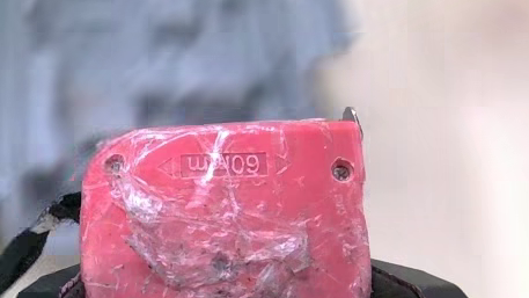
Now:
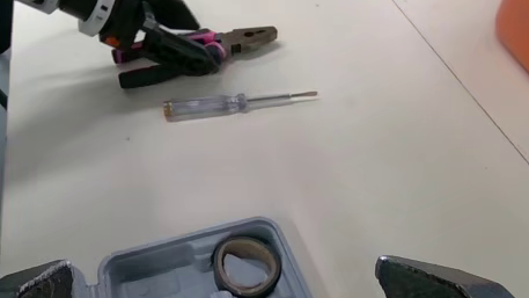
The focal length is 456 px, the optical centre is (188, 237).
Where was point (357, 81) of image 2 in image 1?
out of view
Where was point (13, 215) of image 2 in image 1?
out of view
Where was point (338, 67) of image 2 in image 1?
out of view
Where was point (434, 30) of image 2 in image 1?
out of view
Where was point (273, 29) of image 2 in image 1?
out of view
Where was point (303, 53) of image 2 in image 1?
out of view
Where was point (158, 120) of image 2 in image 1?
out of view
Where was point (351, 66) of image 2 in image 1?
out of view
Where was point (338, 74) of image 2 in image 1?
out of view
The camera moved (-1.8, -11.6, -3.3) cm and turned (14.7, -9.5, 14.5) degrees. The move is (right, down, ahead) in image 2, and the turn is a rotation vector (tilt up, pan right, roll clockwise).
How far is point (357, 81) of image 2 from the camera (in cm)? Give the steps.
Match in image 1: out of view, so can't triangulate
Depth by eye ~ 39.1 cm
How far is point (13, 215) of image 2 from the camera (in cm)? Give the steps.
Match in image 1: out of view, so can't triangulate
Depth by eye ~ 34.7 cm
